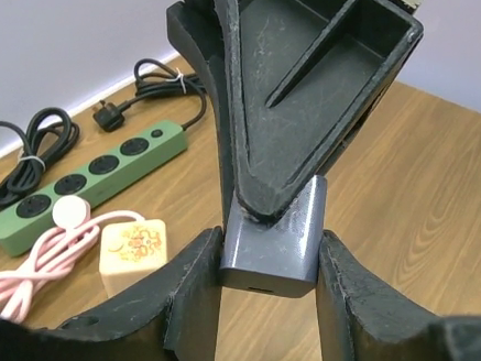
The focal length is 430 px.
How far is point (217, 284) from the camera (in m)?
0.126
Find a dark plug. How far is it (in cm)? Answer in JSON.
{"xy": [109, 117], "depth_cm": 59.8}
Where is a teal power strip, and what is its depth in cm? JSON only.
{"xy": [116, 170], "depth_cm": 51.3}
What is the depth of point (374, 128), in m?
0.640
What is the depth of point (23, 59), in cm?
55.6
